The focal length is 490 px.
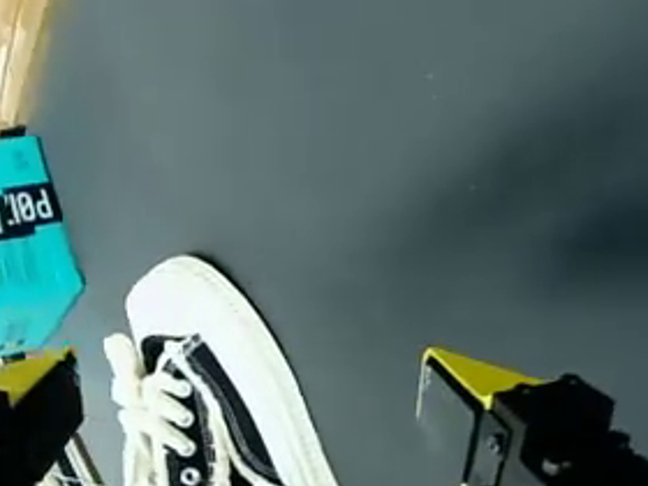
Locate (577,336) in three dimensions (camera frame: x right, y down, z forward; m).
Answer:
(0.102, 0.040, 0.173)

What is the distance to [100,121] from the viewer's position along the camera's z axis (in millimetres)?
406

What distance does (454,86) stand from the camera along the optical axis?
0.18m

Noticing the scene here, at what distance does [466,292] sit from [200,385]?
0.528 ft

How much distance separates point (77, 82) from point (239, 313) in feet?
1.04

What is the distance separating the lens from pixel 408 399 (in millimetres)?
238

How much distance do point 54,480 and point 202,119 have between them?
1483 millimetres

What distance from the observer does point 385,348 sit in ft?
0.79

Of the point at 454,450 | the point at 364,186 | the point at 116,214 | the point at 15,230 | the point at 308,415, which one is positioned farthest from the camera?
the point at 15,230

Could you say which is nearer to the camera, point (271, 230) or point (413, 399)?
point (413, 399)

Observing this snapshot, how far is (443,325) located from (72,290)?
456mm

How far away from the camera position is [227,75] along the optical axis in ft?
0.89

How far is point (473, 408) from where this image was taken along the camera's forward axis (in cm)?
9.1

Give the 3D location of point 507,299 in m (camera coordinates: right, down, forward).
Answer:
(0.077, 0.025, 0.191)

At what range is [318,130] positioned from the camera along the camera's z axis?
237 mm

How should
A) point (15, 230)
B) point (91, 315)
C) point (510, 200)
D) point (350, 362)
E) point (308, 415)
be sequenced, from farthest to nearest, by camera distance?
point (91, 315)
point (15, 230)
point (308, 415)
point (350, 362)
point (510, 200)

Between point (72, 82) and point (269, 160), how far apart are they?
0.31 metres

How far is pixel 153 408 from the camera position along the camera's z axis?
0.850 feet

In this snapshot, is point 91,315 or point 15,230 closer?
point 15,230

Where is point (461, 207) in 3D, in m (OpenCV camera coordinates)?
(0.057, -0.013, 0.196)

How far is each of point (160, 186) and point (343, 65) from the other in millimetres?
194

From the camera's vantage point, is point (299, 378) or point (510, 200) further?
point (299, 378)

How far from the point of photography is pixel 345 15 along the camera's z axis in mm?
208
